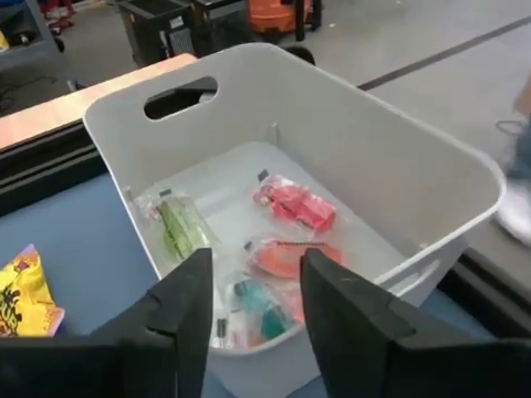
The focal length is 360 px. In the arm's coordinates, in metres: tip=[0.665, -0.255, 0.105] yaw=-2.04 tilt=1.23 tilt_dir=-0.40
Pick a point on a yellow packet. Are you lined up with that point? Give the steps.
Yellow packet: pixel (8, 307)
Going straight down, the gripper lands at: (283, 383)
Offset right in the picture ≈ -0.149 m
Offset up in the picture ≈ 0.044 m
Picture right, in the arm's axes = (cos(yaw), sin(yaw)) = (cos(-2.04), sin(-2.04)) = (-0.452, -0.892)
Picture up, in the arm's axes = (-sin(yaw), cos(yaw)) = (0.892, -0.452)
Move = offset right · picture right + offset up · picture up = -0.149 · (-0.452, -0.892) + 0.044 · (0.892, -0.452) = (0.107, 0.113) m
New position = tip + move = (0.665, -0.255) + (0.107, 0.113) = (0.772, -0.142) m
Length of the move = √(0.107² + 0.113²) = 0.156 m
Lined up (within 0.02 m)? 0.156 ≥ 0.02, so no
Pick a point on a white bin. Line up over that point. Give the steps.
White bin: pixel (414, 187)
Going straight down, the gripper lands at: (283, 383)
Offset right in the picture ≈ 0.078 m
Offset up in the picture ≈ 0.071 m
Picture right, in the arm's axes = (cos(yaw), sin(yaw)) = (cos(-2.04), sin(-2.04)) = (-0.452, -0.892)
Picture up, in the arm's axes = (-sin(yaw), cos(yaw)) = (0.892, -0.452)
Move = offset right · picture right + offset up · picture up = 0.078 · (-0.452, -0.892) + 0.071 · (0.892, -0.452) = (0.028, -0.102) m
New position = tip + move = (0.665, -0.255) + (0.028, -0.102) = (0.693, -0.357) m
Length of the move = √(0.028² + (-0.102)²) = 0.106 m
Already lined up (within 0.02 m)? 0.106 ≥ 0.02, so no
